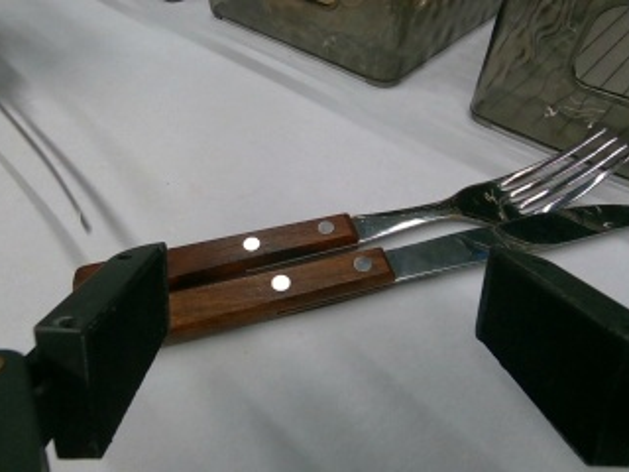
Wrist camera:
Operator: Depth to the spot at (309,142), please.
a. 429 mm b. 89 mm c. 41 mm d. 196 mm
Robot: d. 196 mm
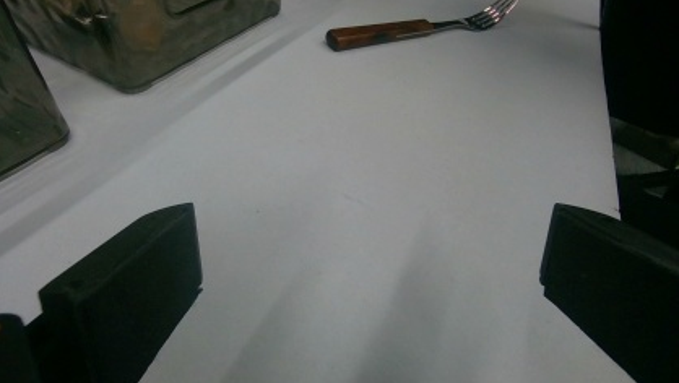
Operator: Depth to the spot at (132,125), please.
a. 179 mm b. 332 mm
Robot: a. 179 mm
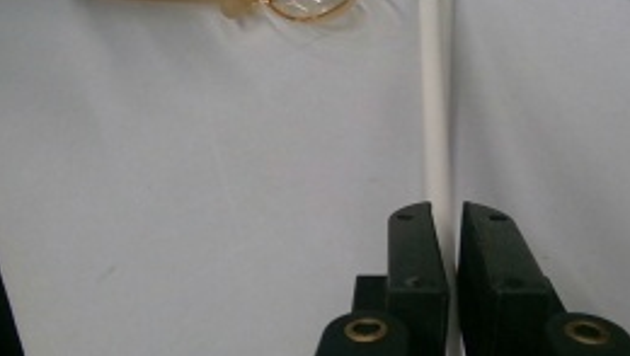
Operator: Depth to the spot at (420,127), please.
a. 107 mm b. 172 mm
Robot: b. 172 mm
